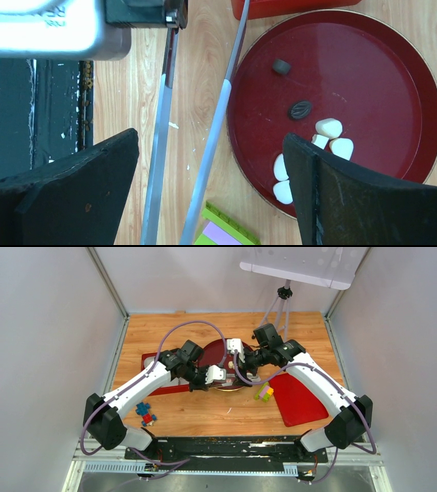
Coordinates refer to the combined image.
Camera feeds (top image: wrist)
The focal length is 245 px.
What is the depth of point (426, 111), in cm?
35.2
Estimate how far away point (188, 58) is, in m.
0.363
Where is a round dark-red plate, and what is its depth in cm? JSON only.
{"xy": [374, 69], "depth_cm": 36.3}
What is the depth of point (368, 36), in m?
0.366
